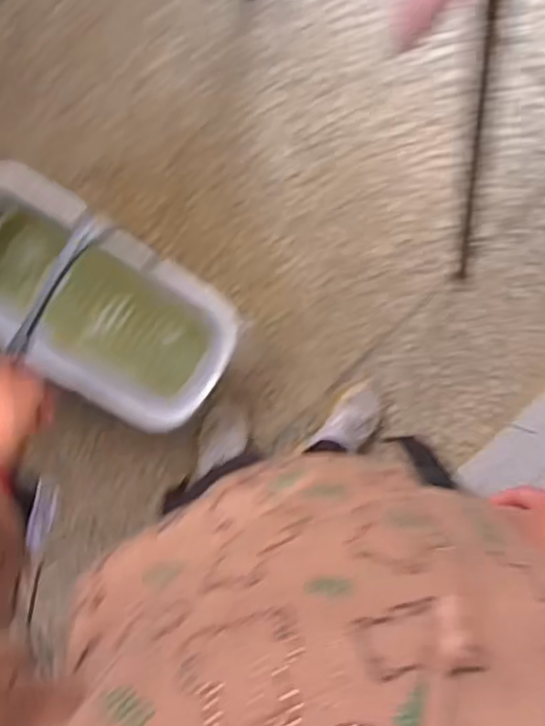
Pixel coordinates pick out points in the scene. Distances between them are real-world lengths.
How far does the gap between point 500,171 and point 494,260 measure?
0.586 ft

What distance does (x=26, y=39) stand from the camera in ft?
4.273

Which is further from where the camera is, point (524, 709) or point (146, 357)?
point (146, 357)

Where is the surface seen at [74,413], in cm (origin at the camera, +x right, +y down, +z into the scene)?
(-38.2, 9.8, 129.2)

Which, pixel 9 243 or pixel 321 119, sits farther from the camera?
pixel 321 119

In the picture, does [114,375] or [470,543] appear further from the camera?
[114,375]

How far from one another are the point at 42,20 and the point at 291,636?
1.371 meters

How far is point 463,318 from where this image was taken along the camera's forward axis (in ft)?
4.581

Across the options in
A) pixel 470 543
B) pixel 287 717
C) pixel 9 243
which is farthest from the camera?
pixel 9 243

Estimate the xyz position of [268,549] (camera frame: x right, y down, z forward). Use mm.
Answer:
(-2, 89, 320)

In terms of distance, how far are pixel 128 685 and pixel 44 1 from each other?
139.6cm

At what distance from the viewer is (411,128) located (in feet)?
4.480

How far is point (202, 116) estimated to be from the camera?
1.324m

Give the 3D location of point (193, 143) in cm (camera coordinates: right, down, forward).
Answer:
(-15.3, -42.3, 133.2)

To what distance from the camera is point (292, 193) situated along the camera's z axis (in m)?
1.375

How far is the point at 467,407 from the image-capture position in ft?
4.610

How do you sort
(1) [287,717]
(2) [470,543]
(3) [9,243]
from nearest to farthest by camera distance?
(1) [287,717], (2) [470,543], (3) [9,243]

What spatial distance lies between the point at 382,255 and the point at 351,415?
0.325 meters

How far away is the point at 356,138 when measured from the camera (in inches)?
54.14

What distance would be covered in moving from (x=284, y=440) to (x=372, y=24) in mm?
808

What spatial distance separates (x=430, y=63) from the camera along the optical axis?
133.2 centimetres

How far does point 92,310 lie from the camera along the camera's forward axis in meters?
1.320

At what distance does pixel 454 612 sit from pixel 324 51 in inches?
49.96
